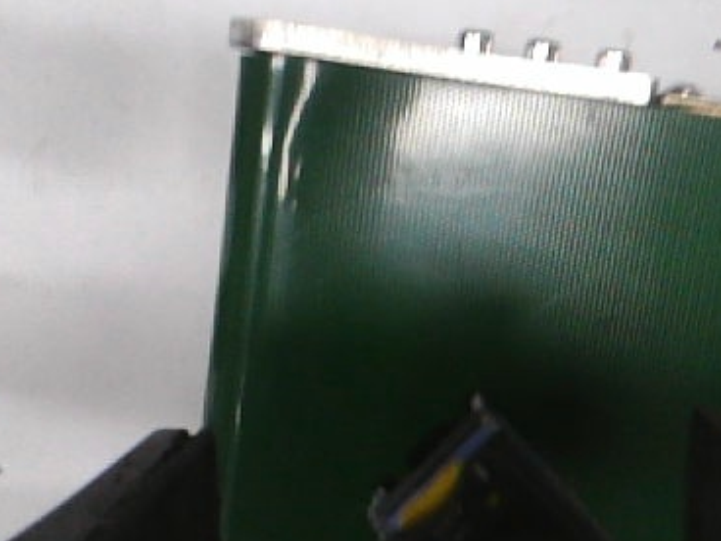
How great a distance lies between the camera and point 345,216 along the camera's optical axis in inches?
7.23

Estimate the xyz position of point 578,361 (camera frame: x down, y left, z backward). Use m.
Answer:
(0.018, -0.044, -0.189)

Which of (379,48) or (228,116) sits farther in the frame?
(228,116)

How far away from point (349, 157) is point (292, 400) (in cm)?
4.8

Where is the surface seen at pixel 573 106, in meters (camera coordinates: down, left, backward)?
(-0.031, -0.041, -0.181)

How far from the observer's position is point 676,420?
192mm

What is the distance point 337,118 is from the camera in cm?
18.0

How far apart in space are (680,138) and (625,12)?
0.07 m

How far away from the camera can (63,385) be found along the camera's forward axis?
0.26 metres

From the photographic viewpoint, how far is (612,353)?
189 millimetres

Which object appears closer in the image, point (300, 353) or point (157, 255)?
point (300, 353)

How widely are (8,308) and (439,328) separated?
124mm

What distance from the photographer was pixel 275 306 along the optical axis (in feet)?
0.61

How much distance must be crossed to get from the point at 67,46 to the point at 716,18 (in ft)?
0.54

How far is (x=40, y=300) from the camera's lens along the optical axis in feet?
0.84

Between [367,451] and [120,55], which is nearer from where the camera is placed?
[367,451]

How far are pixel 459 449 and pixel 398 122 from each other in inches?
2.53

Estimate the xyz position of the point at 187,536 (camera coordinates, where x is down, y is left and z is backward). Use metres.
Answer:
(0.030, 0.020, -0.112)

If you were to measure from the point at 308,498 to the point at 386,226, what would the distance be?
0.184 ft

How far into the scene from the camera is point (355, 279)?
0.18 meters

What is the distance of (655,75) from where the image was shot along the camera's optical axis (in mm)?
248
